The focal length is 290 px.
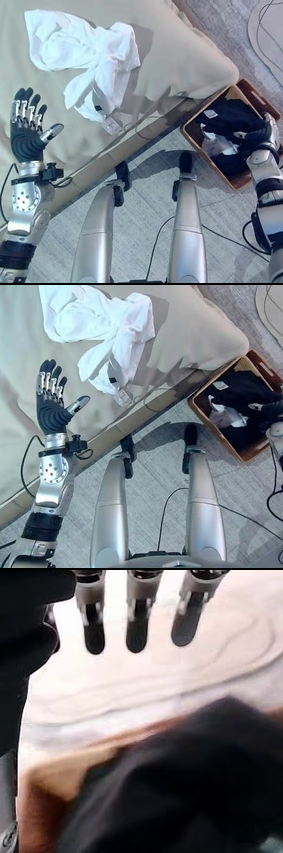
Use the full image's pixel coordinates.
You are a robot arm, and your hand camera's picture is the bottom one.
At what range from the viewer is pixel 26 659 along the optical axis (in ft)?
0.205

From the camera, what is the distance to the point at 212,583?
152 millimetres

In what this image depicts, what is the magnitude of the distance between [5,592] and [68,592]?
18mm

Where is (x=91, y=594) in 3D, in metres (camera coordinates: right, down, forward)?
(-0.027, -0.062, 0.155)

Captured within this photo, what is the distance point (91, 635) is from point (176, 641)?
2.10 inches

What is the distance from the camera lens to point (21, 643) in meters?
0.061

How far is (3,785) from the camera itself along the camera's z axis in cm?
7.8

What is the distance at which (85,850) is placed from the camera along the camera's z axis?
0.173 meters

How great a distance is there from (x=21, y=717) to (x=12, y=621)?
2.7 cm

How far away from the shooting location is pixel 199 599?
6.43 inches

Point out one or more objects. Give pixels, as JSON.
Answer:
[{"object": "black garment", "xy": [199, 830]}]

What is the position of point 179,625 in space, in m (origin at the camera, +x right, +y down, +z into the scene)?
(0.022, -0.051, 0.182)

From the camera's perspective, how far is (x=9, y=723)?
70mm

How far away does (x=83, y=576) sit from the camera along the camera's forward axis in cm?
14.1
